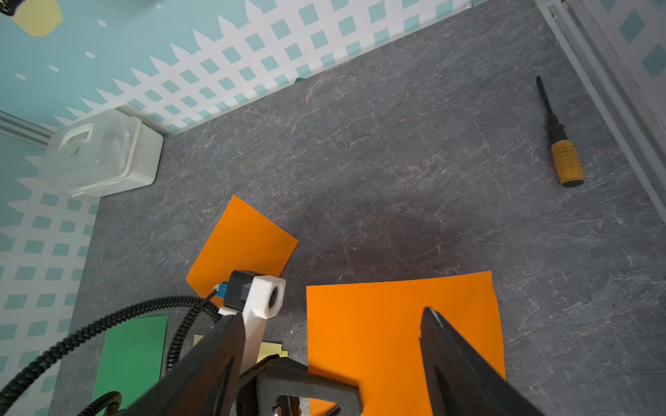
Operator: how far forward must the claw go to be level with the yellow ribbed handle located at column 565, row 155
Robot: 8.8 in.
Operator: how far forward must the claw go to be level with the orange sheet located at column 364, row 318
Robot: 2.9 in.
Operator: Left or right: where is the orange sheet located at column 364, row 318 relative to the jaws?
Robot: Right.
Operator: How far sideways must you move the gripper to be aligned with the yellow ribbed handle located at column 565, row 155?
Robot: 11.6 in right.
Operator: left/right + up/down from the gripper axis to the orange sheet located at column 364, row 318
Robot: 1.2 in right, 3.3 in down.
